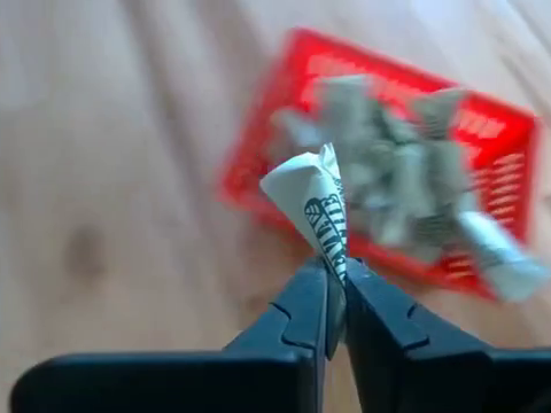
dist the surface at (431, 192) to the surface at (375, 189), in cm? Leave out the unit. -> 3.2
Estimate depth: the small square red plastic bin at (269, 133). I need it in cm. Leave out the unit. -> 19.8
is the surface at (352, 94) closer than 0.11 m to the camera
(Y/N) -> N
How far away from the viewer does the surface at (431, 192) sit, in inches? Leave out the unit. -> 8.0
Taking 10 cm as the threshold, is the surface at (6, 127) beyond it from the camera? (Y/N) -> Y
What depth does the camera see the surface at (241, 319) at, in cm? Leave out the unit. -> 21.1
